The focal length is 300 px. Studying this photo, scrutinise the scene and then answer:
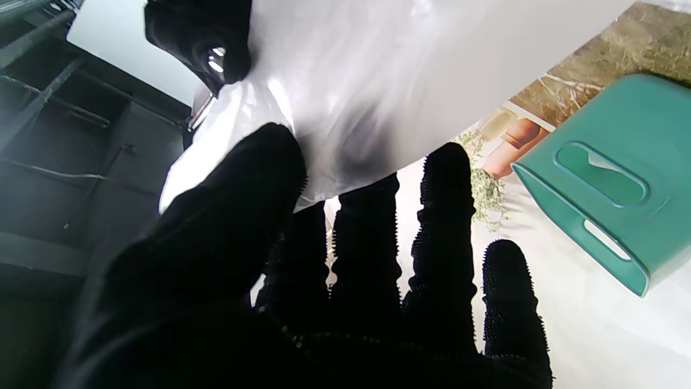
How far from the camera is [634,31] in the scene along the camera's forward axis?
0.26m

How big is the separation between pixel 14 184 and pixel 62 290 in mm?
1124

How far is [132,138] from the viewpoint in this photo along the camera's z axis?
3.60m

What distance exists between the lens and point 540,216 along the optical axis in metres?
0.62

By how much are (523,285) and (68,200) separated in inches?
155.68

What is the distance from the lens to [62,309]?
2453 mm

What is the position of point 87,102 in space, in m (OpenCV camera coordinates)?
(-3.181, -1.171, 3.522)

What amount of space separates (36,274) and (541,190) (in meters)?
3.35

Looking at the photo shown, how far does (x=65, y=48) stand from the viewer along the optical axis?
367.6 centimetres

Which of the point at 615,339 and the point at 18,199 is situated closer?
the point at 615,339

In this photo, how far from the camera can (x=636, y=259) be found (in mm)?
240

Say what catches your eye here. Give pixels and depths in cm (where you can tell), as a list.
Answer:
- glove sheet (351, 87)
- container (615, 178): 25.5 cm

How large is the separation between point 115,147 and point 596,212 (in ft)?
14.38

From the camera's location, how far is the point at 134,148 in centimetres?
353.9

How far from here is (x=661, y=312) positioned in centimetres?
46.1

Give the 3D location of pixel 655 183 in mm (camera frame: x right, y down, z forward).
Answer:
(253, -13, 240)

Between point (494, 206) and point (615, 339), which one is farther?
point (494, 206)

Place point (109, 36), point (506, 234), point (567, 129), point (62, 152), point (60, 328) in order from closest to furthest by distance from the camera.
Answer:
point (567, 129), point (506, 234), point (60, 328), point (62, 152), point (109, 36)
